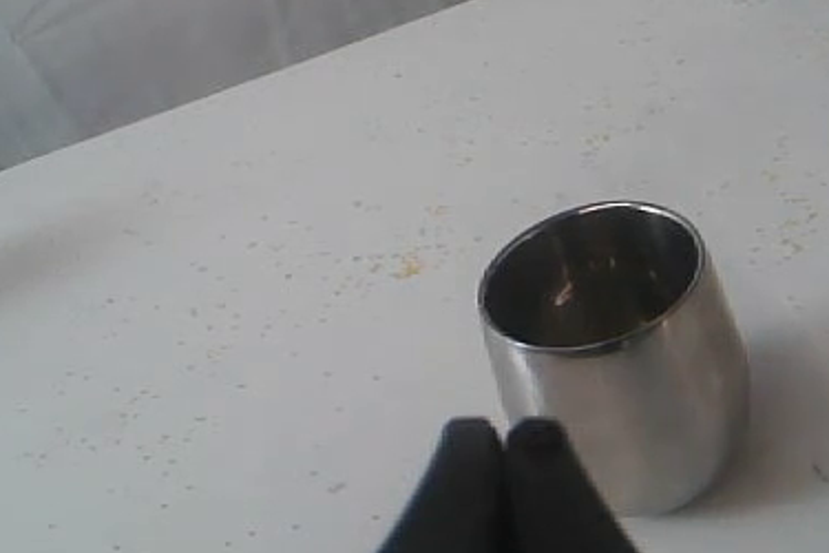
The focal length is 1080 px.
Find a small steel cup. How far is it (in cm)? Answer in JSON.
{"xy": [617, 352], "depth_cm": 28.7}
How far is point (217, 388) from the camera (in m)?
0.448
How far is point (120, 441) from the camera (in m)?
0.439
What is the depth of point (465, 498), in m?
0.096
